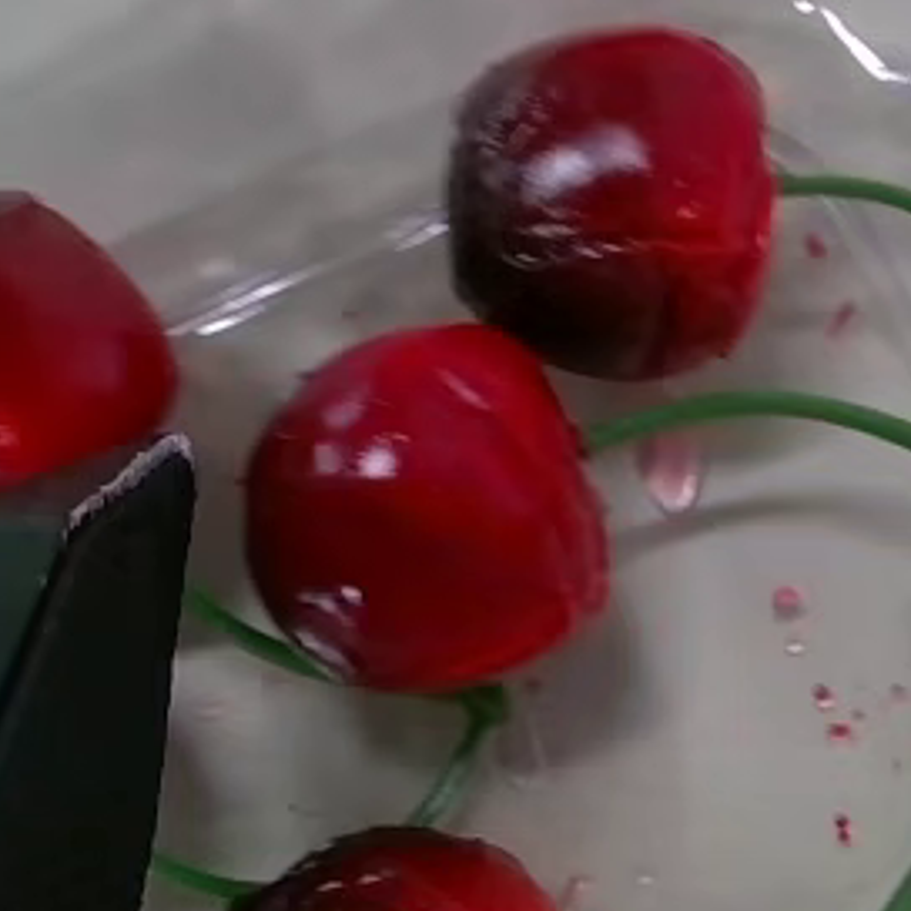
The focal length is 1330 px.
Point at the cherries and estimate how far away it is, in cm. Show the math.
Pixel: (413, 507)
Opposite edges: (357, 347), (476, 685)
Span in the image = sqrt((476 - 357)^2 + (685 - 347)^2) = 358 px
True span: about 2.9 cm
Distance from the camera = focal length * true span / span in the image = 1330 * 2.9 / 358 = 10.8 cm
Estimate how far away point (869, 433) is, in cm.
12.3
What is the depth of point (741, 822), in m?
0.12
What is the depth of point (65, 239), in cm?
11.3
